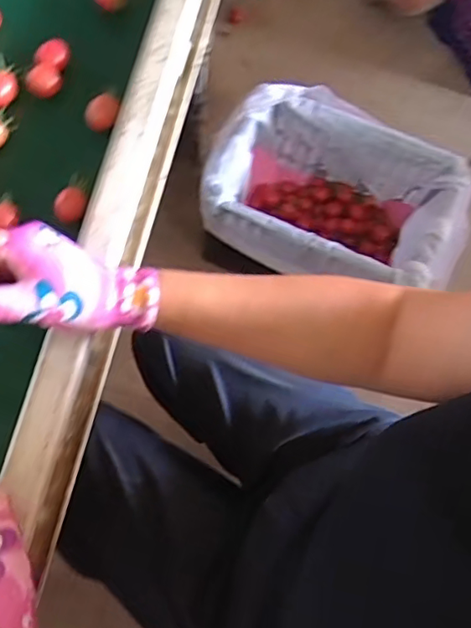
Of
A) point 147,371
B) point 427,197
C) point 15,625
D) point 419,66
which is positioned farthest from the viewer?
point 419,66

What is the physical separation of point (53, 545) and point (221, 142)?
2.227 feet

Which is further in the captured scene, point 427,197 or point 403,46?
point 403,46

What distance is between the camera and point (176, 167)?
44.22 inches

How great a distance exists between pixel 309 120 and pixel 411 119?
1.336 feet

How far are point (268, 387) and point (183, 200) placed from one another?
61.9 centimetres

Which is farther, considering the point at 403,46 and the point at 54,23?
the point at 403,46

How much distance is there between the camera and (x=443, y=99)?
4.087 ft

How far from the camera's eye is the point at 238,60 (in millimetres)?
1341

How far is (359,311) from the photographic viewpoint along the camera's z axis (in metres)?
0.418

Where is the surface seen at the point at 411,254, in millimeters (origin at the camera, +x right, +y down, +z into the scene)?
(272, -88, 895)

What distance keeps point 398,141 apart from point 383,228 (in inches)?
6.11

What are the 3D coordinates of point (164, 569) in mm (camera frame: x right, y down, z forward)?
(-71, 257, 514)

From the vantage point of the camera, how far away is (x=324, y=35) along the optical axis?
1361 mm

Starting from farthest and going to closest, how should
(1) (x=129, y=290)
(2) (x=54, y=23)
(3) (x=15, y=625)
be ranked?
(2) (x=54, y=23), (1) (x=129, y=290), (3) (x=15, y=625)

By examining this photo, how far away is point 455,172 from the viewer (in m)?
0.941

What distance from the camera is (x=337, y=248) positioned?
877 mm

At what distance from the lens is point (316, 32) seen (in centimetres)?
136.7

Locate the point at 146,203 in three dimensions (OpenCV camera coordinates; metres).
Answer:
(-0.099, -0.116, 0.599)

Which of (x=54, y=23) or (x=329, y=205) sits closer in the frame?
(x=54, y=23)

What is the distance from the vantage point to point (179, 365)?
55.5cm

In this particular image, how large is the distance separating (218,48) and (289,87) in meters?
0.401

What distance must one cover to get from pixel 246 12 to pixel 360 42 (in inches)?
10.56
